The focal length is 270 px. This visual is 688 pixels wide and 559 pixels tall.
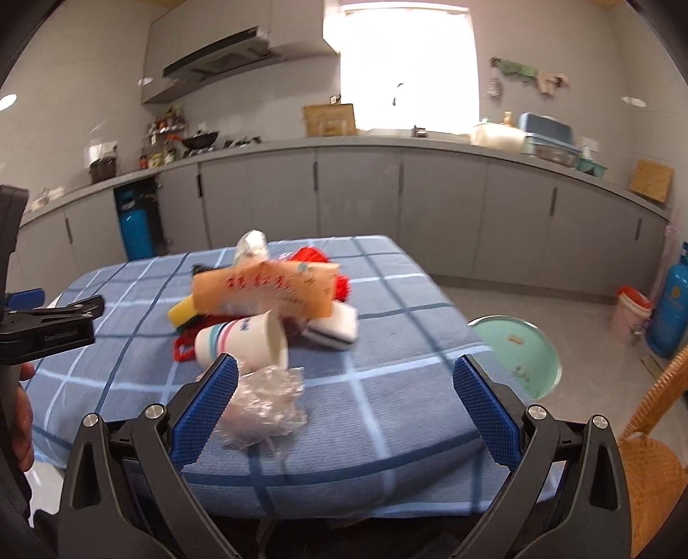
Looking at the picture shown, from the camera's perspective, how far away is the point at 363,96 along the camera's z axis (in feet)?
4.859

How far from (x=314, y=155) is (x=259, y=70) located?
116.9cm

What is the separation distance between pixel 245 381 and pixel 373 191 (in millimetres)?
1216

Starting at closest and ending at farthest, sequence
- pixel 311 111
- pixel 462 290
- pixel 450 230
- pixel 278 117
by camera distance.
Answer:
pixel 450 230 → pixel 462 290 → pixel 311 111 → pixel 278 117

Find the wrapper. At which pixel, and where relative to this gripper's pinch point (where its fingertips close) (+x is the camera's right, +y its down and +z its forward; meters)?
(267,292), offset (-0.083, -0.026, 0.146)

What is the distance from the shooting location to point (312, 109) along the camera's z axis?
57.95 inches

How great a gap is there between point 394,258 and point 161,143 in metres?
2.488

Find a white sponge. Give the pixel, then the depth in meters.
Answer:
(336, 329), 0.290 meters

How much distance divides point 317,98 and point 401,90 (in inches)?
24.36

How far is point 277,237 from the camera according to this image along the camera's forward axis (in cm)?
150.4

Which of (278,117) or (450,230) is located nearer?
(450,230)

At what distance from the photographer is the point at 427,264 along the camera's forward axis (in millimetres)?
1365

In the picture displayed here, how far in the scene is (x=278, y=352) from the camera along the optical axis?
0.862 feet

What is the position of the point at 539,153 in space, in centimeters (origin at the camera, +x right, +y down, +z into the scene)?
(103.8, -69.1, 100.4)

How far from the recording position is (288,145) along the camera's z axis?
1.226 meters

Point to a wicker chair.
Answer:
(649, 452)

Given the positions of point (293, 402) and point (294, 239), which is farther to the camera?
point (294, 239)

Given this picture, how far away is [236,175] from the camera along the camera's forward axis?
137.8 cm

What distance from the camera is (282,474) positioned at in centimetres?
16.6

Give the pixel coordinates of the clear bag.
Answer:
(265, 402)

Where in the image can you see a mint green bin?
[514,355]

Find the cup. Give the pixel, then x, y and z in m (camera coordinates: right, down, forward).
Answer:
[243, 342], at (-0.094, 0.056, 0.231)

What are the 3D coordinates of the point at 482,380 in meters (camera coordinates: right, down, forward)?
(0.054, 0.038, 0.089)
